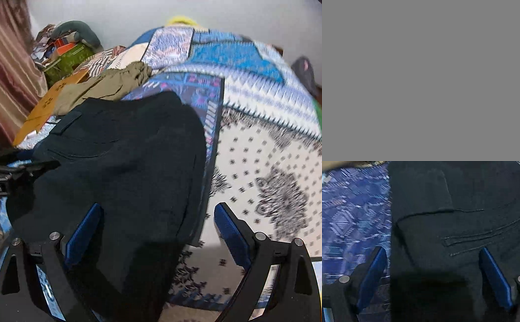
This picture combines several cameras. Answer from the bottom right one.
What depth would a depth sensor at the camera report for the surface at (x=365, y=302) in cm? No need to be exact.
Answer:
Roughly 7 cm
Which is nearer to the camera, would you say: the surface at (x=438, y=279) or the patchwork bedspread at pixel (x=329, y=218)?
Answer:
The surface at (x=438, y=279)
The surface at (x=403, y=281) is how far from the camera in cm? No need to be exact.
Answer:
Roughly 11 cm
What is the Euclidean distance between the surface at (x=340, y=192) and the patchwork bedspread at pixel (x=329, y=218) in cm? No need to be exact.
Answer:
Roughly 5 cm
